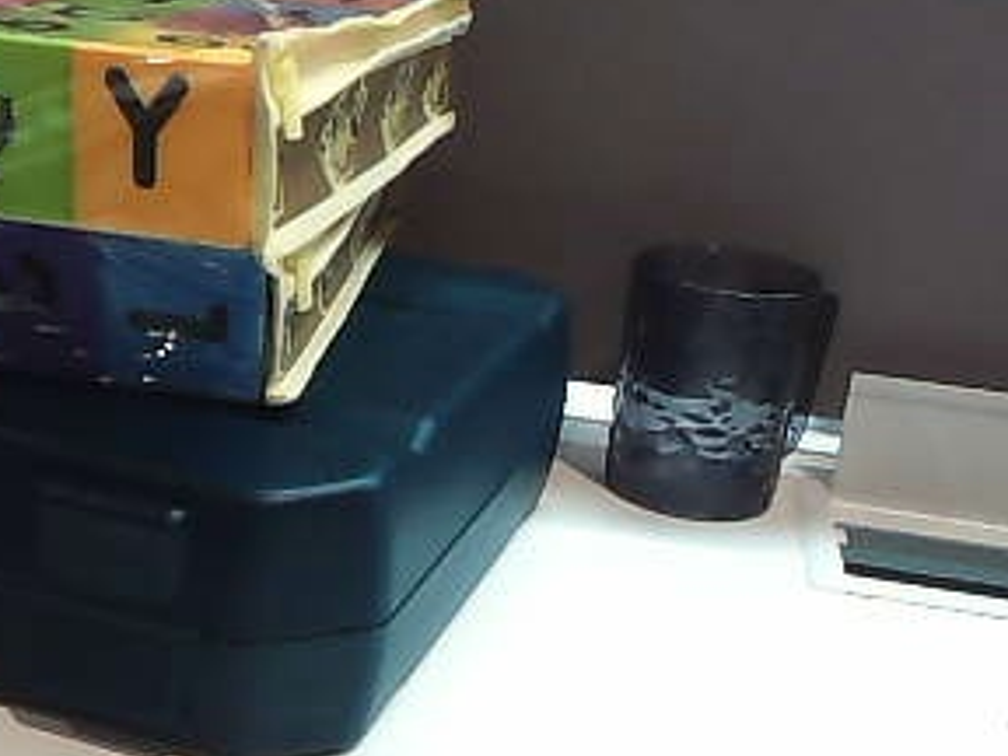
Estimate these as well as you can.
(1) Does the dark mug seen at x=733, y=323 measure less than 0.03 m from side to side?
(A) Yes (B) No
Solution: (B) No
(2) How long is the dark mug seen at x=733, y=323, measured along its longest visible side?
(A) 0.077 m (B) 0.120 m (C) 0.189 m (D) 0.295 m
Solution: (B) 0.120 m
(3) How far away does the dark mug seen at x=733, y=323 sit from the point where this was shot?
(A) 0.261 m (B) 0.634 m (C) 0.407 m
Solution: (B) 0.634 m
